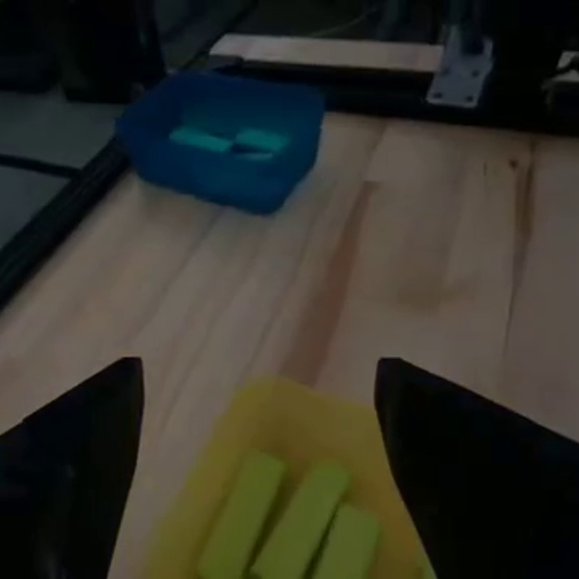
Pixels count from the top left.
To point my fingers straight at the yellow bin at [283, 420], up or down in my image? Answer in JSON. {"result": "down"}
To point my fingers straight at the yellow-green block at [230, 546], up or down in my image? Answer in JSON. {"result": "down"}
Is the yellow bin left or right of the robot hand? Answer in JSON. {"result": "right"}
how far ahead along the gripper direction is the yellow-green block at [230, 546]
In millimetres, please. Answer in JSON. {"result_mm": 124}
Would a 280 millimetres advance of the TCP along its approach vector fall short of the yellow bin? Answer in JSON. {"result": false}
